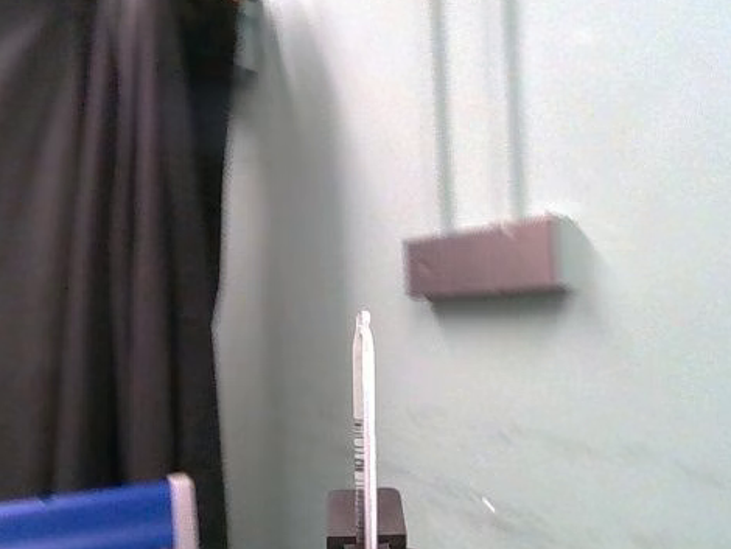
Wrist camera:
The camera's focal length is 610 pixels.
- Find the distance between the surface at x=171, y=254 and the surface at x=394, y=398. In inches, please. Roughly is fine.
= 18
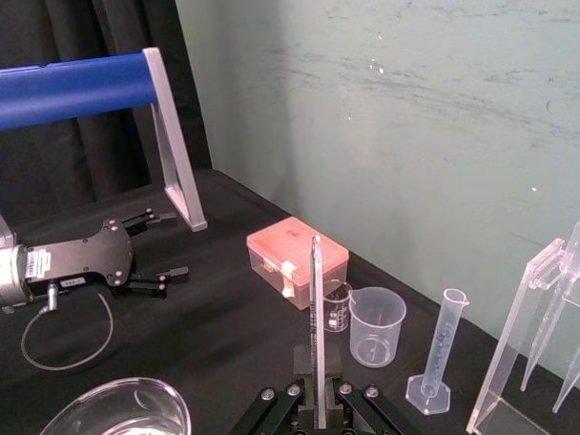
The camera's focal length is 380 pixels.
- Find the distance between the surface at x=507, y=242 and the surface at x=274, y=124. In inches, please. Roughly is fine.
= 27
